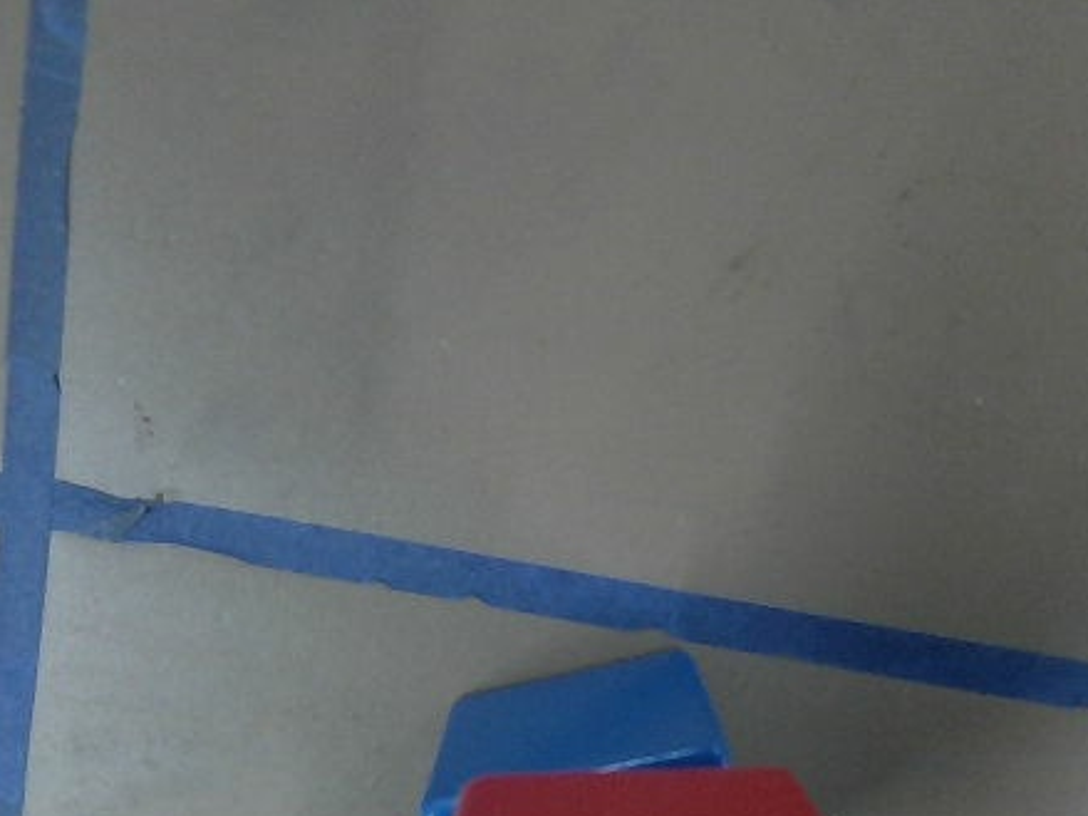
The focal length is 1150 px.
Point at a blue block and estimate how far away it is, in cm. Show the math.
Location: (640, 710)
Edges: (428, 791), (705, 691)
Size in the image = sqrt((705 - 428)**2 + (791 - 691)**2) = 294 px
True size ~ 5.0 cm
Distance = focal length * true size / size in the image = 1150 * 5.0 / 294 = 19.6 cm
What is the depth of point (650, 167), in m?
0.204
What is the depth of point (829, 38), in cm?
19.9
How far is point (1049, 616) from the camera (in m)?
0.222
